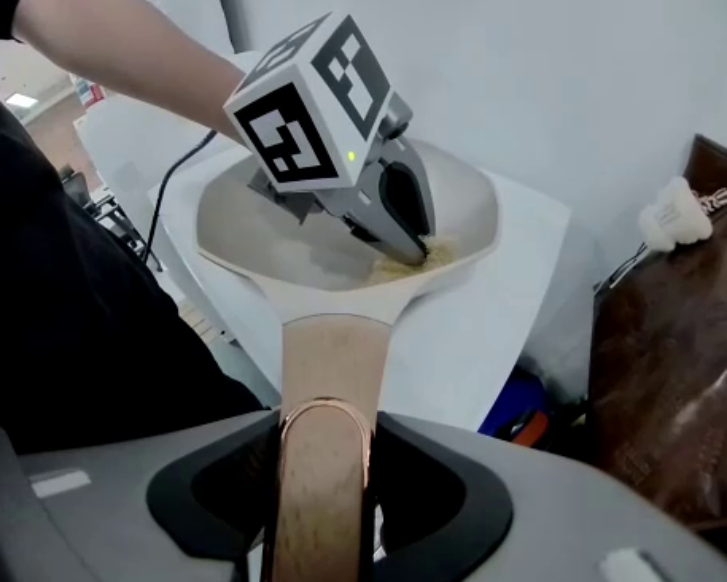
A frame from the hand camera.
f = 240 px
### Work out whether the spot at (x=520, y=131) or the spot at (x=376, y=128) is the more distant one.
spot at (x=520, y=131)

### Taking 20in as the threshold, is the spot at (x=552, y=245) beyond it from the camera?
No

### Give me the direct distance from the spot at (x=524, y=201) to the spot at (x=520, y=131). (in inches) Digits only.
4.3

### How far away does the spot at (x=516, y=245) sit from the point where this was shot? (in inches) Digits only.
9.3

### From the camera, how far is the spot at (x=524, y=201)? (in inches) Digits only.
11.7

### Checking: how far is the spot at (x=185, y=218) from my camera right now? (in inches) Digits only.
12.2

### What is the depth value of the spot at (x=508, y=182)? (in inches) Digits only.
13.1

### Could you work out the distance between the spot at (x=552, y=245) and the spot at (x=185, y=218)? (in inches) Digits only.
19.6

